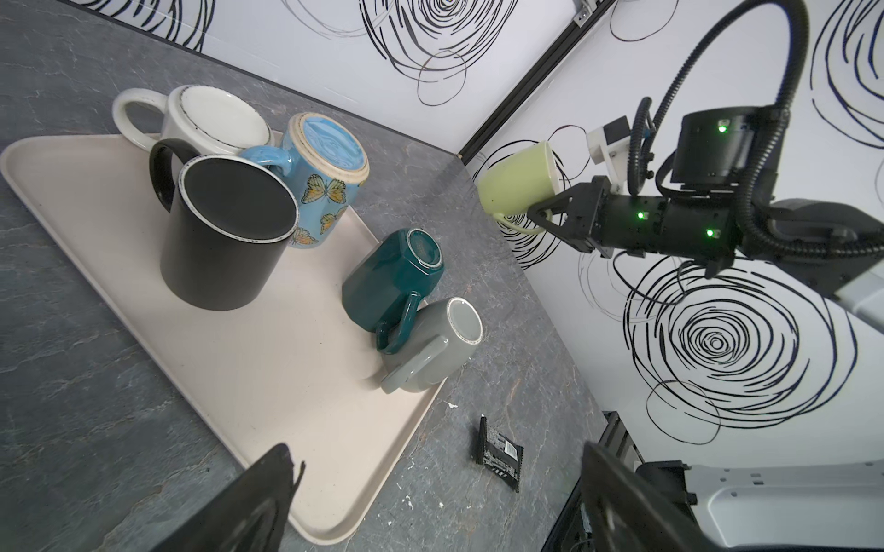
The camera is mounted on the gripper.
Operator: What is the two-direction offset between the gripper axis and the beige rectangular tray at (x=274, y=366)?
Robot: 146 millimeters to the left / 103 millimeters down
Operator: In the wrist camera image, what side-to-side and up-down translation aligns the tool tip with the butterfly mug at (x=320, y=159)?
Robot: 105 millimeters to the left / 54 millimeters up
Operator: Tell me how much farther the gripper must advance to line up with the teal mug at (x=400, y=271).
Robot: 222 millimeters
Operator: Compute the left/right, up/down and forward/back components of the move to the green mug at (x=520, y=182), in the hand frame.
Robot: 114 millimeters to the right / 13 millimeters up / 360 millimeters forward
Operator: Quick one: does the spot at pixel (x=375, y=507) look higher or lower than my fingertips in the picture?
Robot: lower
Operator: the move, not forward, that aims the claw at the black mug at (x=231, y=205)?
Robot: 148 millimeters to the left / 33 millimeters up
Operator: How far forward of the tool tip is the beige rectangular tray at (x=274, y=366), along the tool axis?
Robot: 158 millimeters
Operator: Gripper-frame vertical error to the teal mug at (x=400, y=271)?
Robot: 44 millimeters down
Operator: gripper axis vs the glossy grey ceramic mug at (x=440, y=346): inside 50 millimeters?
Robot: no
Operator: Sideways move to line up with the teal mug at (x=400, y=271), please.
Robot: 35 millimeters to the left
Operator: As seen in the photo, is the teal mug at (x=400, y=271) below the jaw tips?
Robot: no
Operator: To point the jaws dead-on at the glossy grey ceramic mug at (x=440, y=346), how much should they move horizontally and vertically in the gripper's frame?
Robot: 4 millimeters to the right / 104 millimeters down
